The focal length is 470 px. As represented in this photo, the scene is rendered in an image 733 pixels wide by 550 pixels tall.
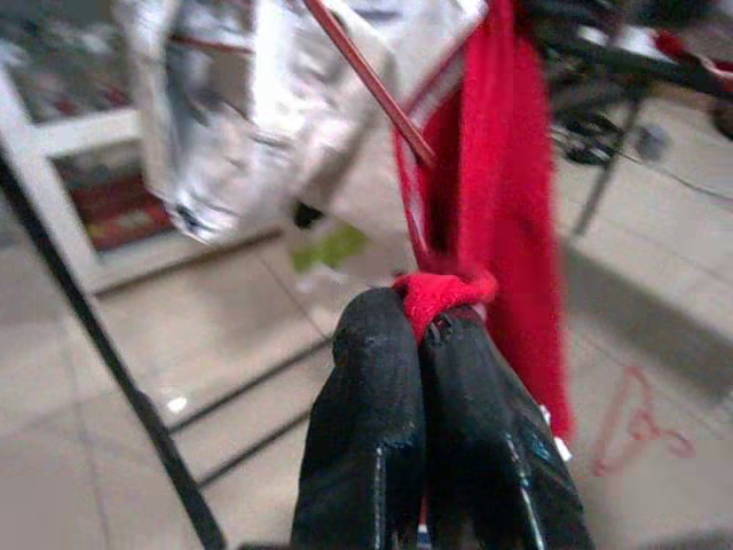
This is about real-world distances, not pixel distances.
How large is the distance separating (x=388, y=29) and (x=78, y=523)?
977 mm

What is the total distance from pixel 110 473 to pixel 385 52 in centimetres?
89.5

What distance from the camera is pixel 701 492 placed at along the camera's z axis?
90.4 cm

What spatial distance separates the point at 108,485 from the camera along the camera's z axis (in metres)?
0.867

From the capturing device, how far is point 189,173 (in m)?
0.619

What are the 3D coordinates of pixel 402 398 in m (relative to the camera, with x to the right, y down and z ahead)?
(0.004, 0.016, 0.062)

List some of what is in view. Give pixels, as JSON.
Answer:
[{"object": "spare hanger", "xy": [636, 418]}]

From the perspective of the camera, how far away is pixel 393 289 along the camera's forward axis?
0.308ft

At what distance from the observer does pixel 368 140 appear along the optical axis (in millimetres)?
669

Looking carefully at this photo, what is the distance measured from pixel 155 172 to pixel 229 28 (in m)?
0.208

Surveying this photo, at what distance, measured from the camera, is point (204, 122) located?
0.647 m

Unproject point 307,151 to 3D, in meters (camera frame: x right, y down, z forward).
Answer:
(-0.081, -0.150, 0.565)

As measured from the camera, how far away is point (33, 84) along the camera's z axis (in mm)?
925

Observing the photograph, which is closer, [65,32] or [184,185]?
[184,185]

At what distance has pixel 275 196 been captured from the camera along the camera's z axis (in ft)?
1.887

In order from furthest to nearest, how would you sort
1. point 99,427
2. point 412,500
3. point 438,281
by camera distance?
point 99,427 > point 438,281 > point 412,500

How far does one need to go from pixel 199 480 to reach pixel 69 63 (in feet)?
2.968

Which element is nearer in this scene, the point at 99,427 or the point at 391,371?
the point at 391,371
